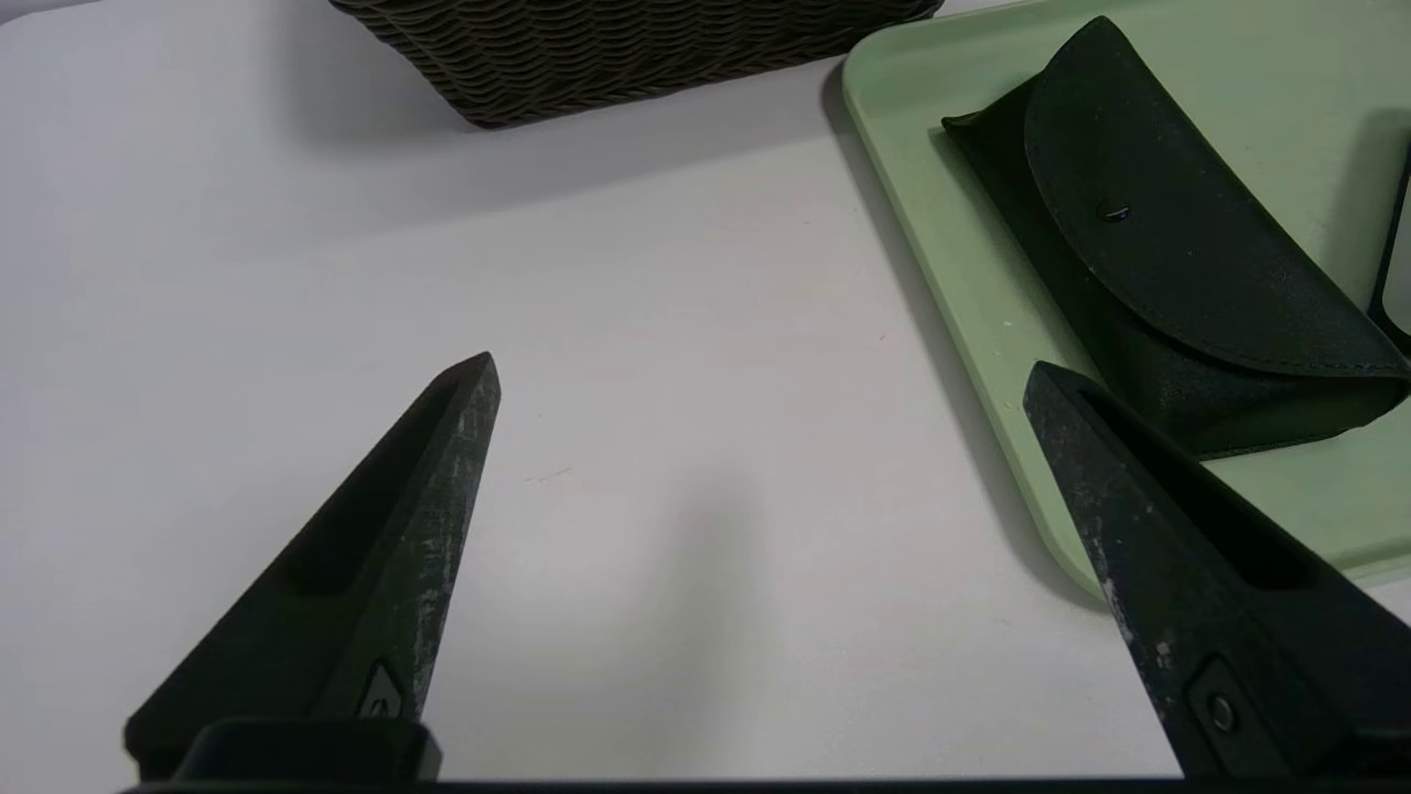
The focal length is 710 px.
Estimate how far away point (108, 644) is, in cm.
22.8
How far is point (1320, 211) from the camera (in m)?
0.275
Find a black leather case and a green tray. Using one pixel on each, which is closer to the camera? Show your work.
Black leather case: pixel (1231, 343), depth ~ 21.5 cm
Green tray: pixel (1285, 70), depth ~ 31.1 cm
Comparison: 21.5 < 31.1
Closer: black leather case
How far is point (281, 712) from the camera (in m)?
0.060
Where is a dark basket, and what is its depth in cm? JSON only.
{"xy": [521, 58], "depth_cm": 28.4}
